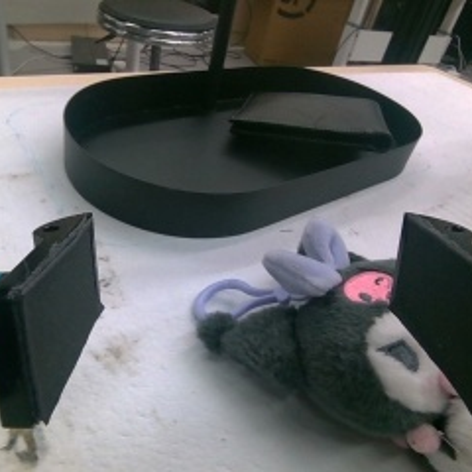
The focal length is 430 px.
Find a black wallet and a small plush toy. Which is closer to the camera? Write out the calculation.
Black wallet: pixel (313, 118), depth ≈ 31.8 cm
Small plush toy: pixel (325, 343), depth ≈ 14.4 cm
Compare the depths: 14.4 < 31.8
Closer to the camera: small plush toy
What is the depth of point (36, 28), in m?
2.17
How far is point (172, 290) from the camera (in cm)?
20.3
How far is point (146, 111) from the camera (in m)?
0.33
